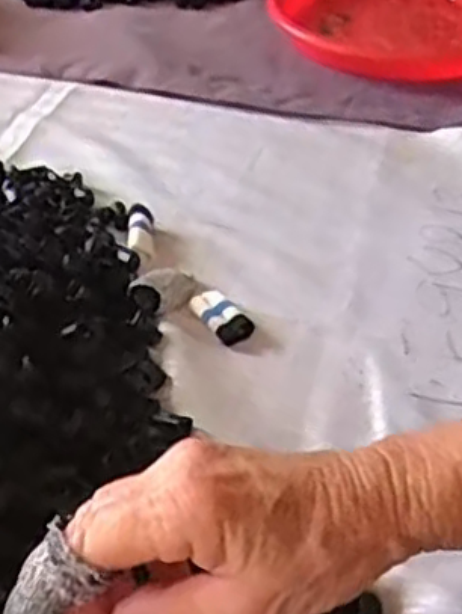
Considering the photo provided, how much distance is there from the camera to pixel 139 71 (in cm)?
74.0

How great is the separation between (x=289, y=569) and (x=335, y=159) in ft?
1.391

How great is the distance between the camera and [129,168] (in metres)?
0.636

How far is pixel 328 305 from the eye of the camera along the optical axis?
515 millimetres

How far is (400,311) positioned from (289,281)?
73 millimetres

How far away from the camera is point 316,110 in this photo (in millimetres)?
690

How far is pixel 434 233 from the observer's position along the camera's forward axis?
56.6cm

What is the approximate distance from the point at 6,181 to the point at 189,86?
19.7 centimetres

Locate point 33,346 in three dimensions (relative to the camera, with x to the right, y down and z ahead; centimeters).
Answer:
(-9.7, 2.1, 42.2)

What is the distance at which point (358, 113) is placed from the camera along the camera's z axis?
676 millimetres

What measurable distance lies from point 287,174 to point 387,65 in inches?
6.54

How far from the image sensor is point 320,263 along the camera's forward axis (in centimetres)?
55.0

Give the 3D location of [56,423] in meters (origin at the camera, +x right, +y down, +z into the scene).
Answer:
(-0.083, 0.056, 0.401)

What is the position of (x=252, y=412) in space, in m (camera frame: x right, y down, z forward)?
(0.012, 0.057, 0.447)

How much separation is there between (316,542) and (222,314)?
24.4 centimetres

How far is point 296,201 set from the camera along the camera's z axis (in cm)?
60.4

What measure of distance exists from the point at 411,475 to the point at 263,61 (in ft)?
1.732

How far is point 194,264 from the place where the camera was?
0.550 meters
